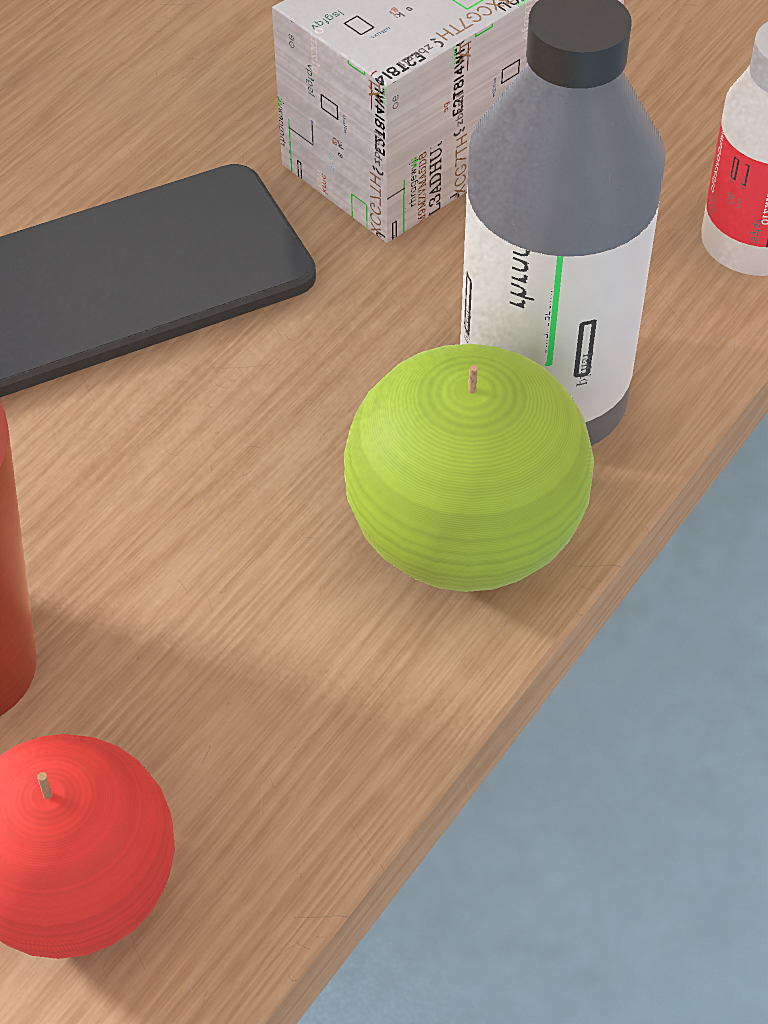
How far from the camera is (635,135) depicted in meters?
0.538

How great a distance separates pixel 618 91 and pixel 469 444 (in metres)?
0.114

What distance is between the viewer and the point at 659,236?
69.5 cm

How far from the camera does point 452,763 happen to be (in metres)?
0.552

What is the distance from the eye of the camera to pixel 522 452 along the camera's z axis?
540mm

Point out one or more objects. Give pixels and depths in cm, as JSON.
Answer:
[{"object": "box", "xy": [391, 97], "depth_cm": 63.9}]

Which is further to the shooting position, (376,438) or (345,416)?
(345,416)

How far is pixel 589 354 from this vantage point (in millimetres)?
589

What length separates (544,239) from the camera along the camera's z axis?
0.547 meters

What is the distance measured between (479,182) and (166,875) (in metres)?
0.229

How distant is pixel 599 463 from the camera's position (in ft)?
2.051

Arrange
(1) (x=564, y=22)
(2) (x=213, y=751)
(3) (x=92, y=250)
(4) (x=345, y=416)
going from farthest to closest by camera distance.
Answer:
1. (3) (x=92, y=250)
2. (4) (x=345, y=416)
3. (2) (x=213, y=751)
4. (1) (x=564, y=22)

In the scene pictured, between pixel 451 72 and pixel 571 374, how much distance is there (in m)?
0.136

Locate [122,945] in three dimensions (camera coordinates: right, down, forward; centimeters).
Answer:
(-7.6, 12.5, 51.5)

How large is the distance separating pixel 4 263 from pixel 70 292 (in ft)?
0.102

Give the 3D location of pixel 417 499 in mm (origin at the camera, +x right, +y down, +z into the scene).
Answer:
(10, -4, 542)

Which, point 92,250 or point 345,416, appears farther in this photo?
point 92,250

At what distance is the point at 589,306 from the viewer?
1.871 feet
